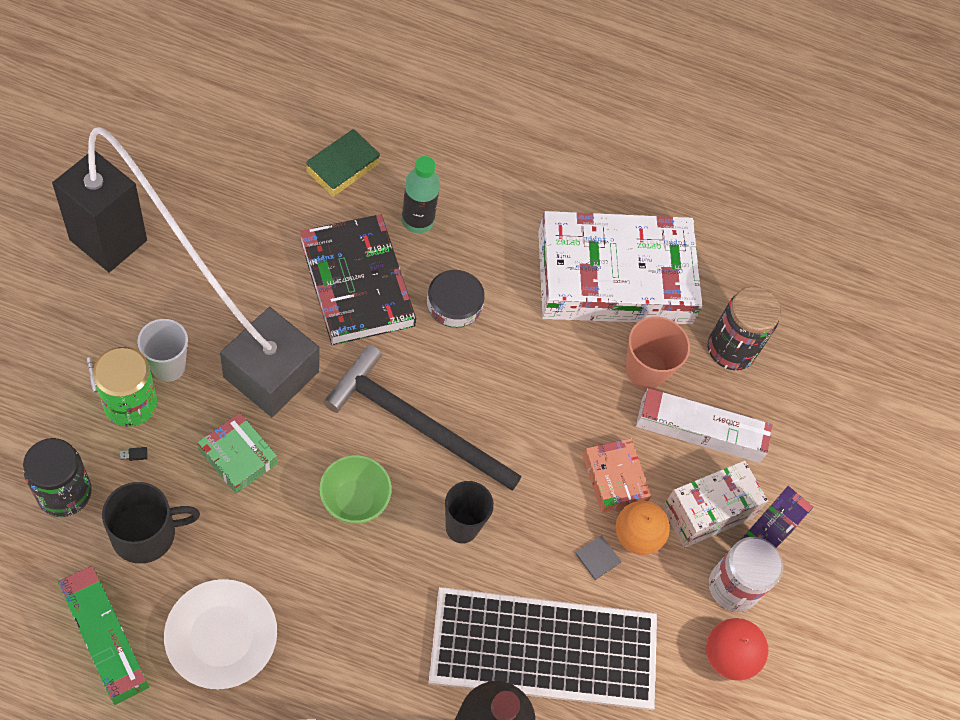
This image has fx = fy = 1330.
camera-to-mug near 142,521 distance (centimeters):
181
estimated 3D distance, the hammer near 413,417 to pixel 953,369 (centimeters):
85
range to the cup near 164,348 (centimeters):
191
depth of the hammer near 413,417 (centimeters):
190
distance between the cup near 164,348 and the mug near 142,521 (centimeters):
26
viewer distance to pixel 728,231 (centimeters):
213
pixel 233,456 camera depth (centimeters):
184
